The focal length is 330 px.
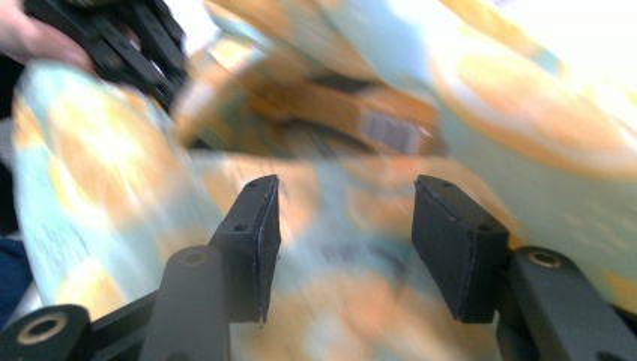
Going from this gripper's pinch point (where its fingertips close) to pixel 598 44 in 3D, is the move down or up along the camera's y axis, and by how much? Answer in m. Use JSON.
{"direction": "up", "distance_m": 0.120}

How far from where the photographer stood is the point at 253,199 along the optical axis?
0.09 m

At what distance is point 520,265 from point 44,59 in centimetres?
24.3

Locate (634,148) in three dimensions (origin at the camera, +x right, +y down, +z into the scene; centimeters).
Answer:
(6.0, -0.6, 6.1)

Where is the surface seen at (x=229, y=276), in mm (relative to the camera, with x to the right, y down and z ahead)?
(-20, 22, 74)

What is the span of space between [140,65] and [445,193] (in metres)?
0.20

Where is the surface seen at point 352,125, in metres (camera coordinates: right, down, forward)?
(0.020, -0.031, 0.187)

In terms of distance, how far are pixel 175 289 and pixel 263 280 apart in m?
0.03

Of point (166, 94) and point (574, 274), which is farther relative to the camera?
point (166, 94)

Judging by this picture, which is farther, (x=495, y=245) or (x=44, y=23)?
(x=44, y=23)

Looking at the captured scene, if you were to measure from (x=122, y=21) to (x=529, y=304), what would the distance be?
25.8 cm

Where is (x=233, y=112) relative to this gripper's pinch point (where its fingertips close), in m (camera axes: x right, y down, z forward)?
(-0.063, -0.050, 0.096)

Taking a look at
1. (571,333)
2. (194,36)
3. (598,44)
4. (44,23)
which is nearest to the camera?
(571,333)

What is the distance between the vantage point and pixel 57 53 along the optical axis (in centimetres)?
18.4

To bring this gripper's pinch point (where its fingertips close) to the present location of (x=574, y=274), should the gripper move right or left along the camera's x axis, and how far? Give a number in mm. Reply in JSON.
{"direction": "right", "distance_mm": 40}

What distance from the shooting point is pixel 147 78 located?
0.662 feet

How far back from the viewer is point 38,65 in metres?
0.18

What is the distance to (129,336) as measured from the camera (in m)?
0.06

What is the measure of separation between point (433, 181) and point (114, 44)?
0.20 meters

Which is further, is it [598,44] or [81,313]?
[598,44]

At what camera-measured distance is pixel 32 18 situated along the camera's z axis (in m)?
0.18

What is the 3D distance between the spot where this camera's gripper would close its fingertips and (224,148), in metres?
0.12

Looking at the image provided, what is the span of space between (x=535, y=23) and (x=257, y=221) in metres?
0.35

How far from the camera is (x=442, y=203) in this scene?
86 millimetres

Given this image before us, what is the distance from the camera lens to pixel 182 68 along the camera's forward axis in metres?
0.22

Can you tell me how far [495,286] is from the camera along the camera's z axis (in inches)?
2.90

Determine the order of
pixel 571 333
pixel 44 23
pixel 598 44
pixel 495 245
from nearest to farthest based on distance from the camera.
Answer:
pixel 571 333
pixel 495 245
pixel 44 23
pixel 598 44
